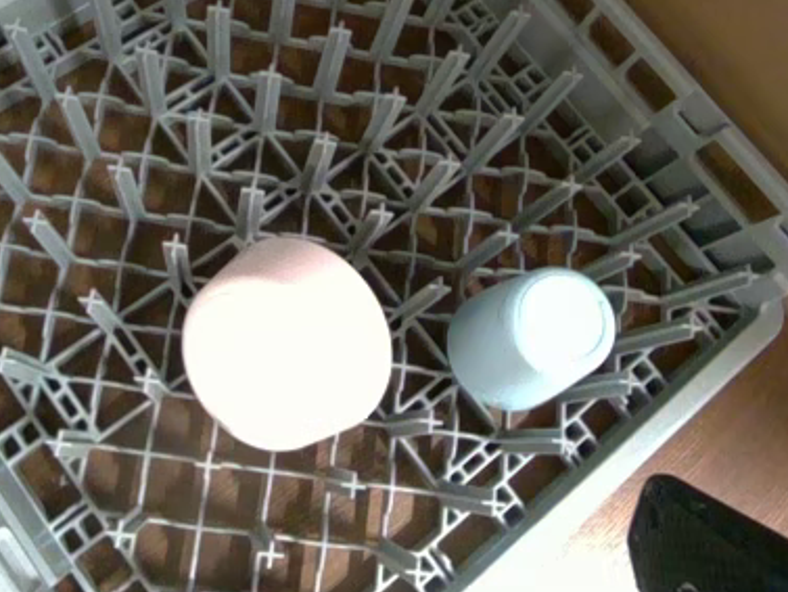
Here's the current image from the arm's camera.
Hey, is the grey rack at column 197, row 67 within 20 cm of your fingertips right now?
No.
